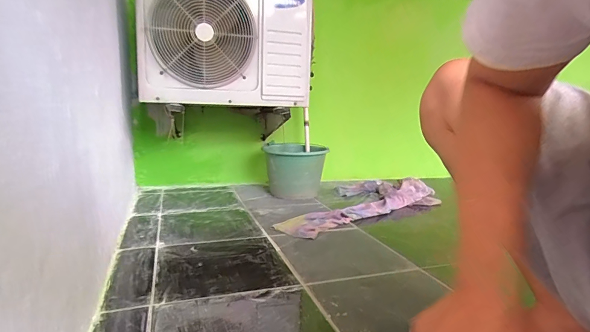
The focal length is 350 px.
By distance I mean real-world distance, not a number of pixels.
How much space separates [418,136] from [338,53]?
2.340 feet

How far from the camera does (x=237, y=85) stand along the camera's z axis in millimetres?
1228

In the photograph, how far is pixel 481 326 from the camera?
0.992 ft

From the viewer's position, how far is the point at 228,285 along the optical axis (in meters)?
0.736

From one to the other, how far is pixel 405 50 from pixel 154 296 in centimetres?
170.0

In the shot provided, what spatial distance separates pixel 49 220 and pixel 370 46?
164.5cm

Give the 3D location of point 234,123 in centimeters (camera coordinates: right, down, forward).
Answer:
(-26.2, -18.5, 154.4)

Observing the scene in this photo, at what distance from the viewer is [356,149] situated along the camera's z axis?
1822mm

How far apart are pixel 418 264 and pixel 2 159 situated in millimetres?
825

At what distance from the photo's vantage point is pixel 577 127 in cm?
41.7

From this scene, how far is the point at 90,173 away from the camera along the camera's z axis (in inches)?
25.04

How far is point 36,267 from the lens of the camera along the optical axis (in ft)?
1.223

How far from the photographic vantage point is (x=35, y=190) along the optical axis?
38.6cm

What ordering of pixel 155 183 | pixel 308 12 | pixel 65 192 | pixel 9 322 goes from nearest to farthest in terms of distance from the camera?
pixel 9 322 < pixel 65 192 < pixel 308 12 < pixel 155 183

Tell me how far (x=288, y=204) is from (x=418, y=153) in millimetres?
1009

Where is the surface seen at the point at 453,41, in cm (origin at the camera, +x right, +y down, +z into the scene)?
(85.8, -67.2, 192.0)

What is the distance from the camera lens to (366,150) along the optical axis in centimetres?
185.6

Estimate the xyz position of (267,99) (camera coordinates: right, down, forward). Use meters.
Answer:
(-0.098, -0.238, 1.263)

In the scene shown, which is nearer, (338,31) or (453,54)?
(338,31)

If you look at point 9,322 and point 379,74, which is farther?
point 379,74

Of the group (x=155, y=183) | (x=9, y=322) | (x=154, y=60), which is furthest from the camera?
(x=155, y=183)

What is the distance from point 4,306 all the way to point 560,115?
0.614 m

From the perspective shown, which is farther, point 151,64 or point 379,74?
point 379,74
